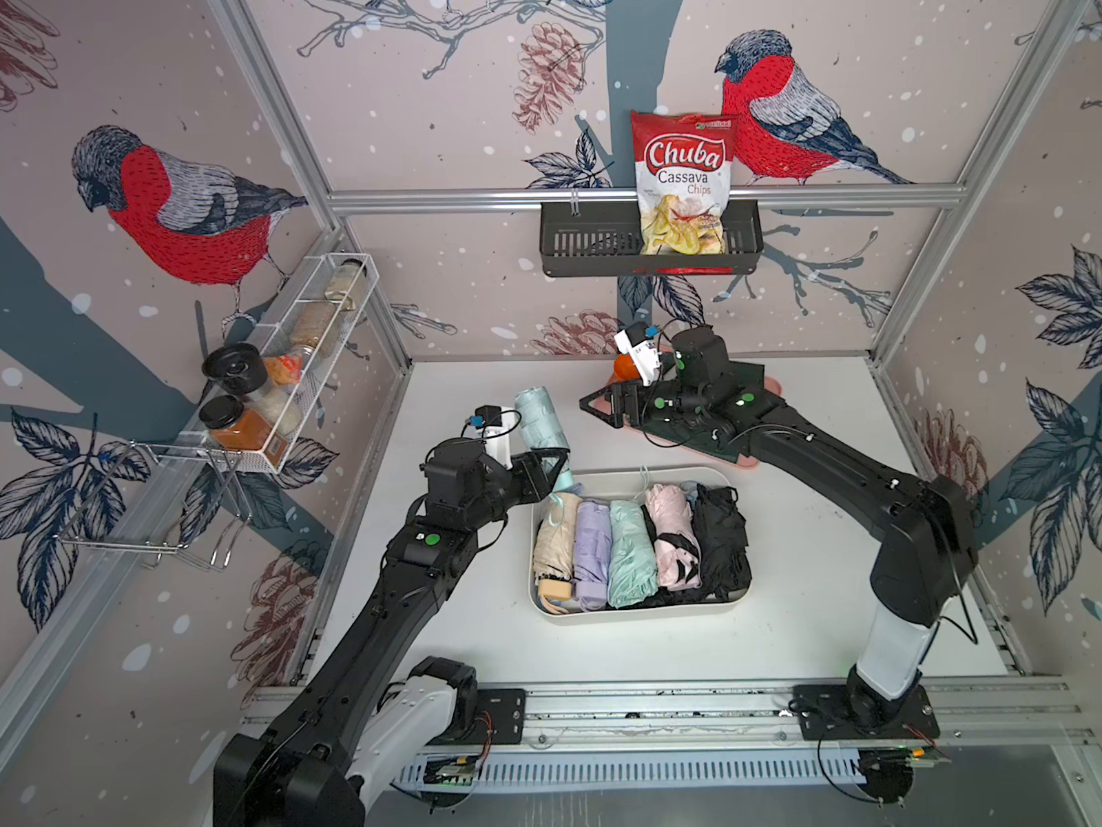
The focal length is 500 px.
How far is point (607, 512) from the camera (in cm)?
86.7
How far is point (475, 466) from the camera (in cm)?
59.4
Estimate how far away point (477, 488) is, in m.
0.610
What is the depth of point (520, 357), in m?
1.269
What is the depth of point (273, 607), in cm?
82.0
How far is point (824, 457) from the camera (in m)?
0.548
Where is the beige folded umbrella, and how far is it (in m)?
(558, 528), 0.839 m
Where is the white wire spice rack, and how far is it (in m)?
(302, 344), 0.767 m
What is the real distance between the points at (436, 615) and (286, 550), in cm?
48.7
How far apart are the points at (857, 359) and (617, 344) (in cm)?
77.6
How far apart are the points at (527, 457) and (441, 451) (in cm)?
12.2
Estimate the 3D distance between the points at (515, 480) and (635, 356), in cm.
24.2
